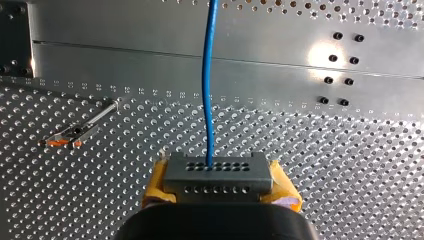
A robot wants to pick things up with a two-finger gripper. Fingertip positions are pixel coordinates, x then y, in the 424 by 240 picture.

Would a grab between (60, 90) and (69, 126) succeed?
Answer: No

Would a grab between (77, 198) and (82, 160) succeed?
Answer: No

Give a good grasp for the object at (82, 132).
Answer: [[72, 110], [81, 155]]

